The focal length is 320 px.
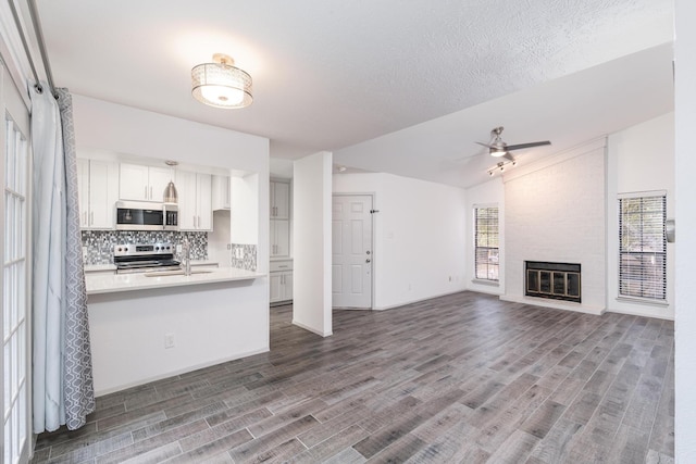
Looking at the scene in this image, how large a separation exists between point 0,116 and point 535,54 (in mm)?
2735

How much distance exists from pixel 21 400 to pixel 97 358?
36.0 inches

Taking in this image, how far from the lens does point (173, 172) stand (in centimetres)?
485

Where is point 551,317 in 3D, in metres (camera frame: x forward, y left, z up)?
(5.23, -3.32, -1.40)

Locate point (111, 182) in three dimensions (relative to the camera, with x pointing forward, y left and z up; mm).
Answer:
(4355, 3210, 679)

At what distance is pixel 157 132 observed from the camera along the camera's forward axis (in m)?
2.85

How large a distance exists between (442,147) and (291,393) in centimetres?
402

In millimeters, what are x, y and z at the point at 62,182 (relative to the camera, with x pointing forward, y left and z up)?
(2031, 1807, 317)

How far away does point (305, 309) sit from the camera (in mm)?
4469

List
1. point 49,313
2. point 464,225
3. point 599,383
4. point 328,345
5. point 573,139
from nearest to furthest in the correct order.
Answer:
point 49,313 → point 599,383 → point 328,345 → point 573,139 → point 464,225

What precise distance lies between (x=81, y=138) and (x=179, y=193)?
2457 mm

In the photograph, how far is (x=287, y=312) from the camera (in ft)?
17.6

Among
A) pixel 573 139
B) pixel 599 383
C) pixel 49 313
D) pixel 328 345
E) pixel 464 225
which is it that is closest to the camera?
pixel 49 313

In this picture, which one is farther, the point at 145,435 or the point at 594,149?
the point at 594,149

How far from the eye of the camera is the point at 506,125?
14.3 ft

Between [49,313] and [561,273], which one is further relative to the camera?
[561,273]

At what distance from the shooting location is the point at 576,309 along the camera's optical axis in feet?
18.5

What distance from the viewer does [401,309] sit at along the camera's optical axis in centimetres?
570

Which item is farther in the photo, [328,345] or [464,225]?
[464,225]

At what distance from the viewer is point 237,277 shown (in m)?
3.19

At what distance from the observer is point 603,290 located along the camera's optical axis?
5551 millimetres

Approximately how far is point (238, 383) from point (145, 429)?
78cm

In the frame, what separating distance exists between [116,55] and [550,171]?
266 inches
